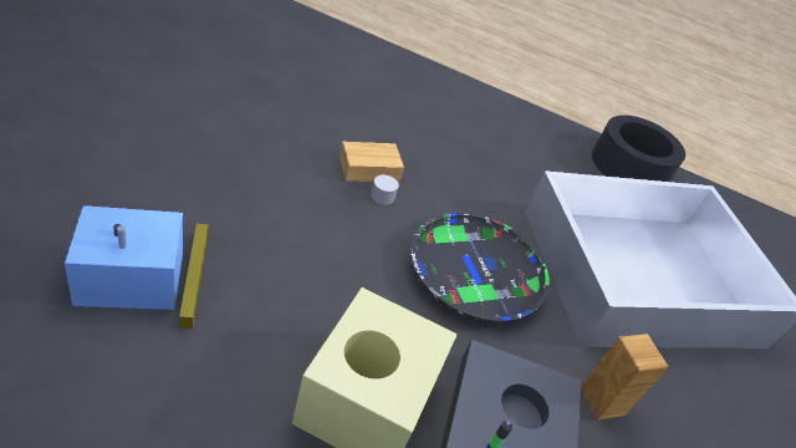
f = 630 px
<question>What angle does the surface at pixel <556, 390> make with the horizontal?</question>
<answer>0°.</answer>
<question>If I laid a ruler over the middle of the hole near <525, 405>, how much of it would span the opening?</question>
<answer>0.041 m.</answer>
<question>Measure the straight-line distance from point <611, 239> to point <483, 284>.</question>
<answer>0.192 m.</answer>
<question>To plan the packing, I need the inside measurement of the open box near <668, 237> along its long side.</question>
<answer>0.211 m.</answer>
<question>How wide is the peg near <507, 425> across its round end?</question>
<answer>0.008 m.</answer>
